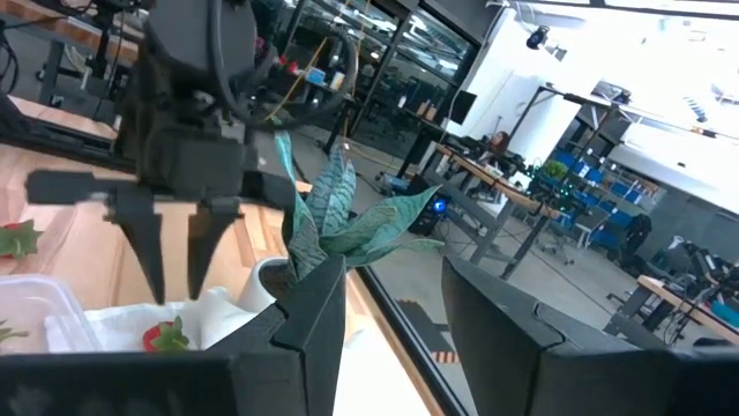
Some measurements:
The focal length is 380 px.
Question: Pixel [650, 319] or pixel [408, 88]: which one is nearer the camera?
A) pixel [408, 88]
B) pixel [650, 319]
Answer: B

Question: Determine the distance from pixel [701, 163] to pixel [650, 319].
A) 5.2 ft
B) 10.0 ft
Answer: B

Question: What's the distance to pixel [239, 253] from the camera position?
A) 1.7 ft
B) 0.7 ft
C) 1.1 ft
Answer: A

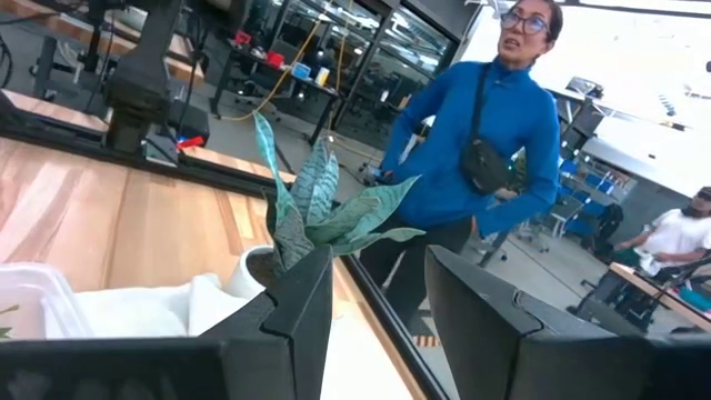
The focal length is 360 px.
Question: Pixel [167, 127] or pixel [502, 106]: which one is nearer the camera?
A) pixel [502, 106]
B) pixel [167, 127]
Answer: B

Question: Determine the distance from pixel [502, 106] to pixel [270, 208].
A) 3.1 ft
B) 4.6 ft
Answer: A

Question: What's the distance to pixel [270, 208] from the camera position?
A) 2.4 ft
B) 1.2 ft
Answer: B

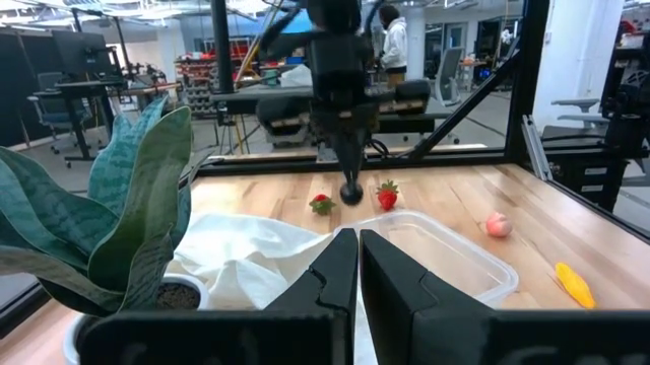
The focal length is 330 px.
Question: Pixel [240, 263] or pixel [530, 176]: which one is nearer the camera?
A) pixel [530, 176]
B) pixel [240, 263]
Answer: B

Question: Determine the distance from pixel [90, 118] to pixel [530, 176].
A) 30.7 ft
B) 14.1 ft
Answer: B

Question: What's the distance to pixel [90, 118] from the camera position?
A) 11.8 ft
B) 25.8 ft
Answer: A

